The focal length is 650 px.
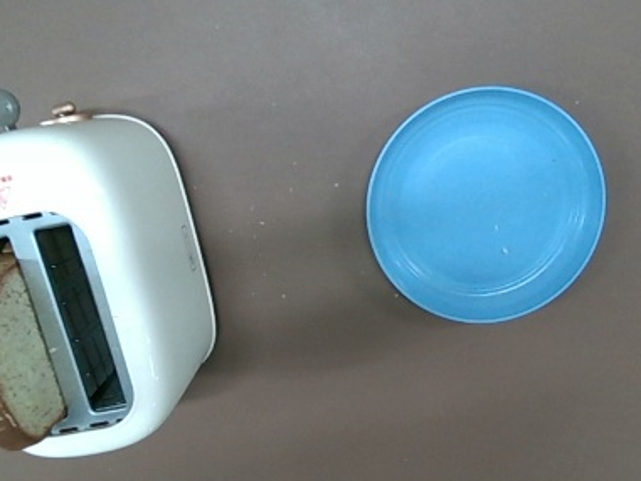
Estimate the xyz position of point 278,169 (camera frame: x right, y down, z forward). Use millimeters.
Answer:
(-35, -60, 559)

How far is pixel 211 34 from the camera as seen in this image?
53.8 centimetres

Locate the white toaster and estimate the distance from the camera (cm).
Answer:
(147, 214), 45.6 cm

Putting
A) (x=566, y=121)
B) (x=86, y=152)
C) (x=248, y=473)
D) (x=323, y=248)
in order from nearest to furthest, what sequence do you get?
(x=86, y=152)
(x=566, y=121)
(x=323, y=248)
(x=248, y=473)

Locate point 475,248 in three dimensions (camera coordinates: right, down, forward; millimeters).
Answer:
(134, 7, 558)

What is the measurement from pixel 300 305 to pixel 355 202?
105 millimetres

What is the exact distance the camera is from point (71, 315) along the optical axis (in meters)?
0.440

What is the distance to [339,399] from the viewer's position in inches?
23.76

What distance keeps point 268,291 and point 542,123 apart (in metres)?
0.273

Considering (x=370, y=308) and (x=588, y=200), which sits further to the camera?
(x=370, y=308)

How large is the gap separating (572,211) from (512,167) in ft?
0.209

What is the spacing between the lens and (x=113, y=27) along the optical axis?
21.28 inches

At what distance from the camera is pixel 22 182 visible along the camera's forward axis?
15.98 inches

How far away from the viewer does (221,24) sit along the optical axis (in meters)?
0.536

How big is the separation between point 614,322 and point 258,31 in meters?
0.400

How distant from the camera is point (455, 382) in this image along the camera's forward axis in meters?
0.595

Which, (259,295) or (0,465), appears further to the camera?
(0,465)

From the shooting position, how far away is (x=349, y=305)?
22.95 inches

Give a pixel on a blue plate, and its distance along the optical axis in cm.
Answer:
(487, 204), 55.0 cm
